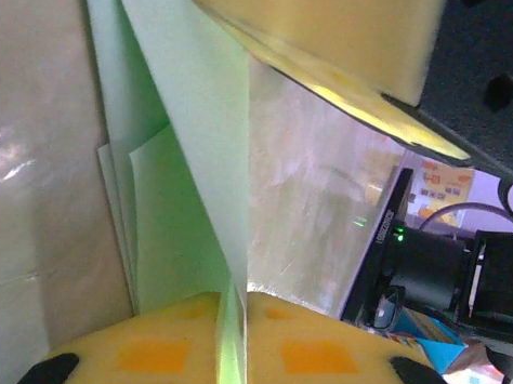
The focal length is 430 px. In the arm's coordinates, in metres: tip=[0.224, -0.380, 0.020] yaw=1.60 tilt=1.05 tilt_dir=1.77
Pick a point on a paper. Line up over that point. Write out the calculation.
Paper: pixel (188, 100)
Where the gripper would land: (229, 285)
Error right in the image ~ -0.011 m
Error up in the image ~ 0.044 m
Image right, in the arm's axes = (cos(yaw), sin(yaw)) = (cos(1.60), sin(1.60)) = (-0.029, 1.000)
Image up, in the arm's axes = (-sin(yaw), cos(yaw)) = (-1.000, -0.029)
Move = error right * image right + error up * image up = -0.011 * (-0.029, 1.000) + 0.044 * (-1.000, -0.029) = (-0.044, -0.012) m
Goal = tip + move = (0.224, -0.380) + (-0.044, -0.012) = (0.180, -0.392) m
Length of the move = sqrt((-0.044)**2 + (-0.012)**2) = 0.046 m
Lined up already (within 0.02 m)? 0.046 >= 0.02, so no
